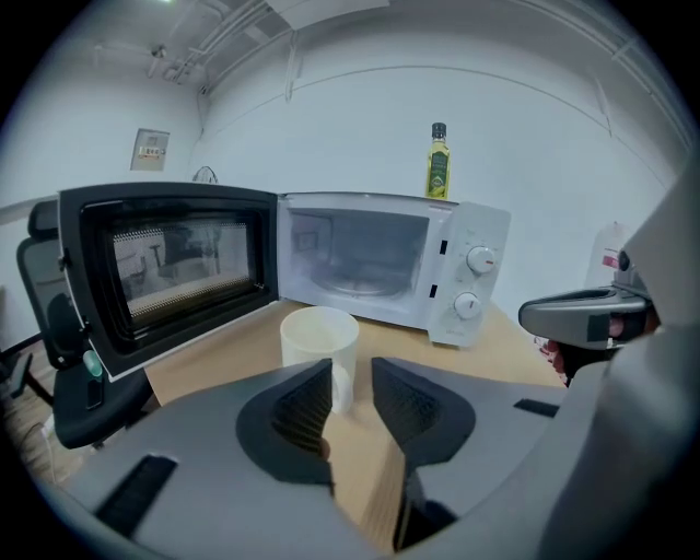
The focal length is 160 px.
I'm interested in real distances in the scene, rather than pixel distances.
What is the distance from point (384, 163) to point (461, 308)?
3.074 feet

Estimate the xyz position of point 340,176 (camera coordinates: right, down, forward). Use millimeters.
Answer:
(-63, -643, 934)

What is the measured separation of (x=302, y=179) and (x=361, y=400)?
1253 mm

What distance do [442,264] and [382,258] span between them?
30.3 cm

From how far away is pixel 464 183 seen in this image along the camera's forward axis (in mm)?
704

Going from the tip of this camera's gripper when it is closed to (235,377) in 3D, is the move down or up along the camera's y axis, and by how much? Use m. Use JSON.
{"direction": "down", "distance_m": 0.081}

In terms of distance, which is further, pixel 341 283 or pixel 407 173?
pixel 407 173

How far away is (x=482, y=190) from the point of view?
2.219ft

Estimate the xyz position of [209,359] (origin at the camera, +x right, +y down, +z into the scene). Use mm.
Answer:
(-218, 124, 194)

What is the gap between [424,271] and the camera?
0.887 feet

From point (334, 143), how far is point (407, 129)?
462mm

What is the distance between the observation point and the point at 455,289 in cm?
23.1

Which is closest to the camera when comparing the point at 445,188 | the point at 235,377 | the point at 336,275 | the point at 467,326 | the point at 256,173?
the point at 235,377

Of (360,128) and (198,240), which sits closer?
(198,240)

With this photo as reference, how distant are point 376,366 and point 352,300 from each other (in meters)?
0.24

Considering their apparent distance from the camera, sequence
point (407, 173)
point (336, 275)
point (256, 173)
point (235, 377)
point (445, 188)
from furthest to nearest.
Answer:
1. point (256, 173)
2. point (407, 173)
3. point (336, 275)
4. point (445, 188)
5. point (235, 377)

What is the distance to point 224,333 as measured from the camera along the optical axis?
0.25m

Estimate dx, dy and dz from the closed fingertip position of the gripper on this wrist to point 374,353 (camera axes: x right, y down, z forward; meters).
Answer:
(0.030, 0.068, 0.142)

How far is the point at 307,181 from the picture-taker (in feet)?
3.33

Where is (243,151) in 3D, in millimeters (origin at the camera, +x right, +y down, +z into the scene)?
(-1013, -1208, 1161)

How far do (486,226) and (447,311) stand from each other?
14.2cm

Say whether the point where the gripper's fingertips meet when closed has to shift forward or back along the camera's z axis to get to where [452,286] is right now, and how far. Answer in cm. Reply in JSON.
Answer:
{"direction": "forward", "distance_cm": 12.2}

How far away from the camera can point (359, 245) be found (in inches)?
22.06

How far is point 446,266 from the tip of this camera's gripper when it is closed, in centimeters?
21.0

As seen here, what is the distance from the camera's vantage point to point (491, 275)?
208mm

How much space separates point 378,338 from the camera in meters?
0.29
